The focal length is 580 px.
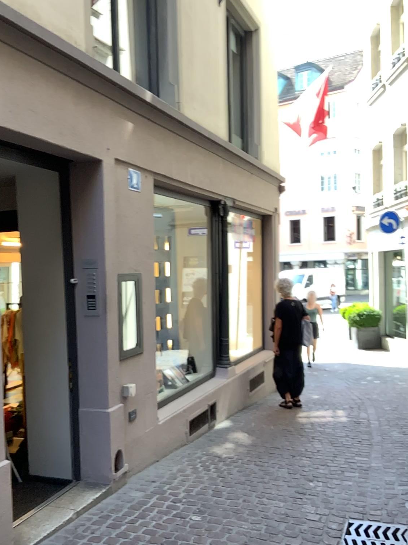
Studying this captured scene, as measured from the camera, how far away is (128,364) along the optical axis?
4465 millimetres

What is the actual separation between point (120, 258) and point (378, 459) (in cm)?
273

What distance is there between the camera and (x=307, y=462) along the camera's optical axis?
4.81 m

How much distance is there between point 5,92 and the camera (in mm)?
3123

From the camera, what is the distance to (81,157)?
3921mm

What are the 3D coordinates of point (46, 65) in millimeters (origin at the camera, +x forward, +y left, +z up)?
(3459, 927, 1217)

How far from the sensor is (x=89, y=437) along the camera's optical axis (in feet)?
13.5

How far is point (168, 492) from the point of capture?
13.3 ft

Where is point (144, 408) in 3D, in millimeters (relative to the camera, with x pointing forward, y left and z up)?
(4641, 480, -1088)

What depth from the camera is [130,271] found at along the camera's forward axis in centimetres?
456

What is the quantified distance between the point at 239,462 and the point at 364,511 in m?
1.21

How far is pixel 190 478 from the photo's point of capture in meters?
4.33

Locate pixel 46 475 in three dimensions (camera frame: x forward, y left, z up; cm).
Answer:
(437, 120, -155)

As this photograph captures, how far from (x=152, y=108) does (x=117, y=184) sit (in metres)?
0.87

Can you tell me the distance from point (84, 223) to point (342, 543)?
2.65 meters

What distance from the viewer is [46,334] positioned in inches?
172

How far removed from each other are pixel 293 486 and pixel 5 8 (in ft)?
11.7
